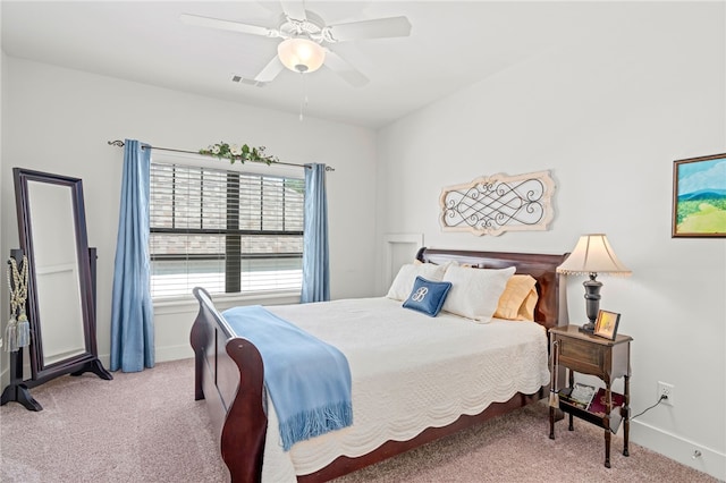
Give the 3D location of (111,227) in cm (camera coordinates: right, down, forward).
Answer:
(-250, -14, 362)

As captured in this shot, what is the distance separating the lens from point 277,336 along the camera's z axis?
214 centimetres

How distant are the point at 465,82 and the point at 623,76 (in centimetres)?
138

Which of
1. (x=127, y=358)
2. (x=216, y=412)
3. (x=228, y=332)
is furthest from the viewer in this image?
(x=127, y=358)

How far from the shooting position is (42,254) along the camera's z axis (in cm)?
305

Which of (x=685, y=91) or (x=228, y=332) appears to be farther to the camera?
(x=685, y=91)

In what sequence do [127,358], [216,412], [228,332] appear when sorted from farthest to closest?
[127,358]
[216,412]
[228,332]

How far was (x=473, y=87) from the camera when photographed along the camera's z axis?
361 centimetres

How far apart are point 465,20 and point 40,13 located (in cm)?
298

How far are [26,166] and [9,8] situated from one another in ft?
4.32

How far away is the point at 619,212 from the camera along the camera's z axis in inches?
99.0

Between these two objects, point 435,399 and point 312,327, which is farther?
point 312,327

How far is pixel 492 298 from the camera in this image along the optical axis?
279 centimetres

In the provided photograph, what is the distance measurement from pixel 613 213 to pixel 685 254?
19.1 inches

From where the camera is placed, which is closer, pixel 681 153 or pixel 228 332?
pixel 228 332

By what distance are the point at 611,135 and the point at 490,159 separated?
41.1 inches

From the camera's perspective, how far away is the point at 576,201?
2.77 meters

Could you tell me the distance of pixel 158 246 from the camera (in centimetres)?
388

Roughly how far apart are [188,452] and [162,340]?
6.48 feet

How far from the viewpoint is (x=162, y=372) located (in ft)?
11.5

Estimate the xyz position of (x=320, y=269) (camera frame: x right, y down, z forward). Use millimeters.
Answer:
(-530, 346, 4543)

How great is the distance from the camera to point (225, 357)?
6.50ft

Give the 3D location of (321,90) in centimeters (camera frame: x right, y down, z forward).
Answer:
(-43, -157, 377)
